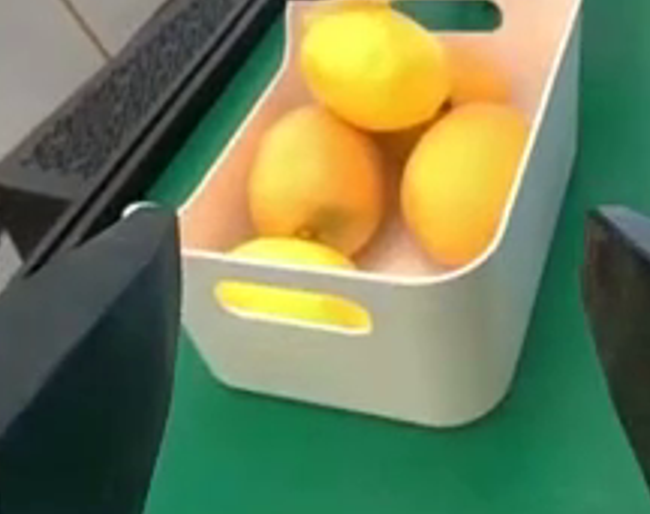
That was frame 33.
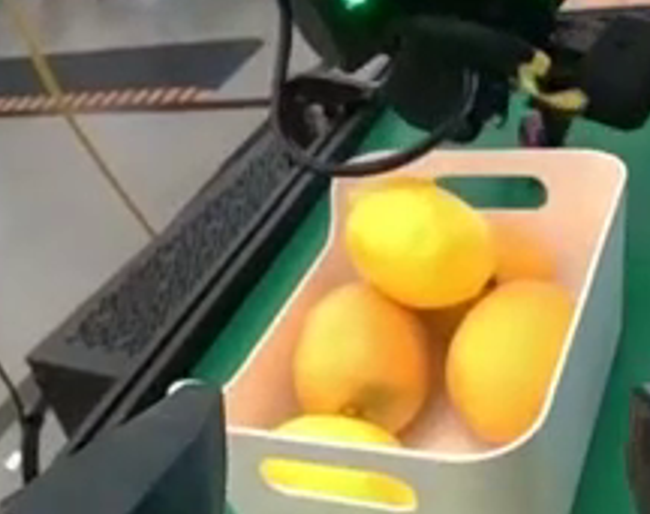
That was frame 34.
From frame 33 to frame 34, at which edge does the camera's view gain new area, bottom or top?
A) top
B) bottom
A

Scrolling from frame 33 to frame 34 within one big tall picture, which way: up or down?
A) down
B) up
B

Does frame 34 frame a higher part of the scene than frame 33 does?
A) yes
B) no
A

